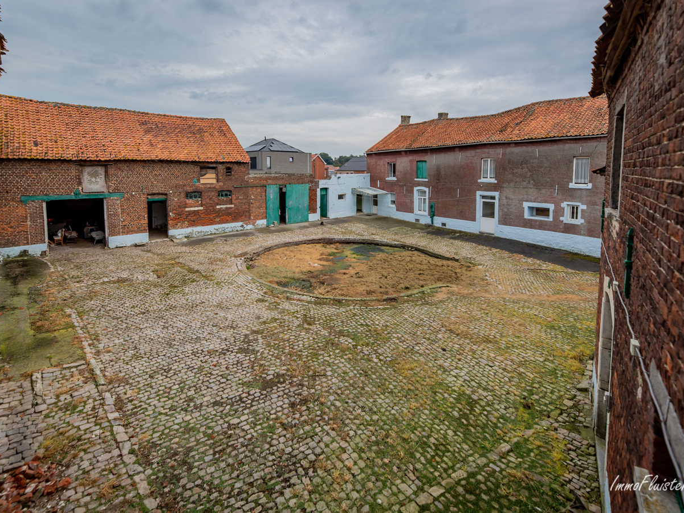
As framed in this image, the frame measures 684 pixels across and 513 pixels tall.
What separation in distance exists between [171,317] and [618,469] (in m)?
9.69

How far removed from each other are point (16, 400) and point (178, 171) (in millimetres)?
16406

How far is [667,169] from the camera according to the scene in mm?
2806

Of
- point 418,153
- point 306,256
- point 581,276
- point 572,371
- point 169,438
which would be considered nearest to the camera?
point 169,438

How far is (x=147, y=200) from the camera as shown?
2023cm

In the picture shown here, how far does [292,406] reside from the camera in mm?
6651

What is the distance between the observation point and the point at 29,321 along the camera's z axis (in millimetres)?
9701

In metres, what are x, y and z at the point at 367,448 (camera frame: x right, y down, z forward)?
(0.37, 2.75, 5.73)

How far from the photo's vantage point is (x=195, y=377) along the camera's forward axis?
24.7 feet

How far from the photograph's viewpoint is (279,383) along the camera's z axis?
7.32 meters

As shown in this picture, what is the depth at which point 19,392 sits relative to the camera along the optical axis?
6765 mm

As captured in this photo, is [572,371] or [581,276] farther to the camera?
[581,276]

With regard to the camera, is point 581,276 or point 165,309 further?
point 581,276

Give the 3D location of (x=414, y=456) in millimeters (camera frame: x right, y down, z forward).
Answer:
(1016, 2794, 5603)

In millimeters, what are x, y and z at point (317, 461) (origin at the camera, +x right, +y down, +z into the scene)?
(-338, 2798, 5458)

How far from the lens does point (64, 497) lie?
4.74 m

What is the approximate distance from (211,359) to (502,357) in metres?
6.06

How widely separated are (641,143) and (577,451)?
14.2 feet

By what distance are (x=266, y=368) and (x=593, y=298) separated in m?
10.4

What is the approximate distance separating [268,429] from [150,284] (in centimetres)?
893

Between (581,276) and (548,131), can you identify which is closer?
(581,276)

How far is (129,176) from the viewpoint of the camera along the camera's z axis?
763 inches

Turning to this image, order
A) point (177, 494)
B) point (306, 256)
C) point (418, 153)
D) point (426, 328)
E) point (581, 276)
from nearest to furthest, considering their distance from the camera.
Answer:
point (177, 494) < point (426, 328) < point (581, 276) < point (306, 256) < point (418, 153)
